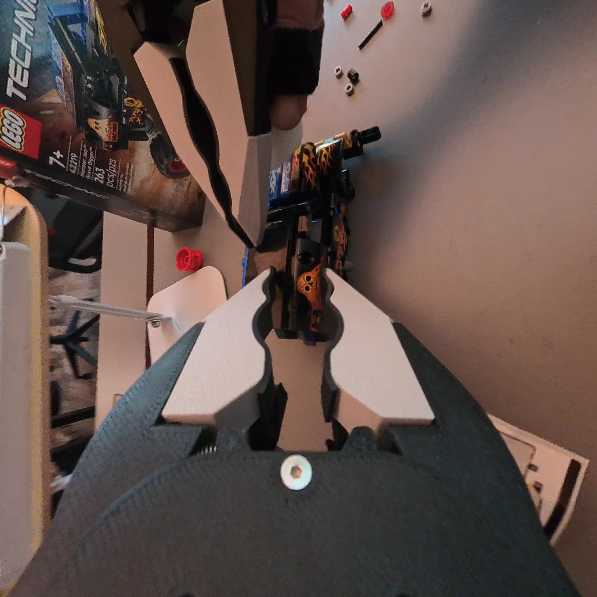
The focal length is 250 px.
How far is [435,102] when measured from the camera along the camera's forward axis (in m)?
0.195

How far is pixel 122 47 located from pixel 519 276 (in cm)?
25.4

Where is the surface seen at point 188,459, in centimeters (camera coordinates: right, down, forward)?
(-2.3, 3.3, 5.1)

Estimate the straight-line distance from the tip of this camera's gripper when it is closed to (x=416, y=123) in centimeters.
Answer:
16.4

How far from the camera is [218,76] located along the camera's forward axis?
0.331ft

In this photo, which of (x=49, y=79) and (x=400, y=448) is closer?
(x=400, y=448)

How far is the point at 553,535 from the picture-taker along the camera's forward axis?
0.148 m

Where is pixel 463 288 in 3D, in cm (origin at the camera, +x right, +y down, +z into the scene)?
(11.8, -0.7, 17.9)

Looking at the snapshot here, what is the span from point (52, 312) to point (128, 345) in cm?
310.9

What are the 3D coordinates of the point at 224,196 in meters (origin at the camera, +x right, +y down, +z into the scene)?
(-0.042, -0.059, 0.144)

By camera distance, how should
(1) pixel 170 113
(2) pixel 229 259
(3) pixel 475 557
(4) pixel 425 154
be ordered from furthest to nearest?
(2) pixel 229 259 > (4) pixel 425 154 > (1) pixel 170 113 > (3) pixel 475 557

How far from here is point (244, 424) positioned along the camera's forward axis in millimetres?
71

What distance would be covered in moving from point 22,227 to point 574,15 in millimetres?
407

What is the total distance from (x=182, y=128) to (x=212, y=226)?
0.663ft

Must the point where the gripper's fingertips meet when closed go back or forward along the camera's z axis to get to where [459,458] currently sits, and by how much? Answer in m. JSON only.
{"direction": "back", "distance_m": 0.097}

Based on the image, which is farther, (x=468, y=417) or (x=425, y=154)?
(x=425, y=154)

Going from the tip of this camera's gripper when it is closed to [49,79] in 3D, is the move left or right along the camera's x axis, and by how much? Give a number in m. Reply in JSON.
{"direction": "left", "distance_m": 0.197}

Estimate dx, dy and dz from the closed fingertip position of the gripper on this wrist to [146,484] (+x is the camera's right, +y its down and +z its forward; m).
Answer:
(-0.029, 0.051, -0.104)

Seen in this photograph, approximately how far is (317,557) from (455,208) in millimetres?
212

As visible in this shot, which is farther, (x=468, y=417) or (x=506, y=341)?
(x=506, y=341)

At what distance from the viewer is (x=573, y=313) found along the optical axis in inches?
5.91

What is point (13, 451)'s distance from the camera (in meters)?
0.151

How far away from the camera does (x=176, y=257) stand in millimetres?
326

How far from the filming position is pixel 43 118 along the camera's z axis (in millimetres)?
199

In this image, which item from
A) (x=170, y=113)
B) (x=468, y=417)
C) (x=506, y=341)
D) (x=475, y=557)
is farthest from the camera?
(x=506, y=341)

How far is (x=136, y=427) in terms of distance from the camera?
61 mm

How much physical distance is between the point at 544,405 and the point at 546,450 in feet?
0.087
